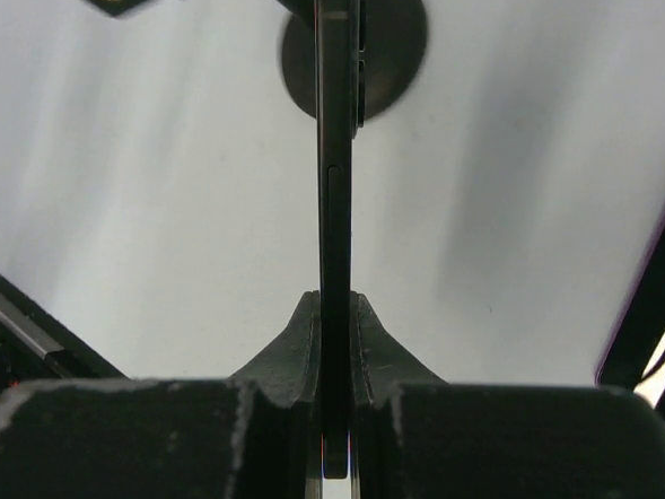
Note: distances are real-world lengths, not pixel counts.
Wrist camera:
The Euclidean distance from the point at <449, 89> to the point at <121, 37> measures 34 cm.
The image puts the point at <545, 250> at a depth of 26 cm.
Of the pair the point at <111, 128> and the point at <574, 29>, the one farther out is the point at <111, 128>.
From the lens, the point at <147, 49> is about 42 cm away.
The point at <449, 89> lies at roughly 29 cm from the camera.
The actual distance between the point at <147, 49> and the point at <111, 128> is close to 9 cm.
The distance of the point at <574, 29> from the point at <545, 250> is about 13 cm.
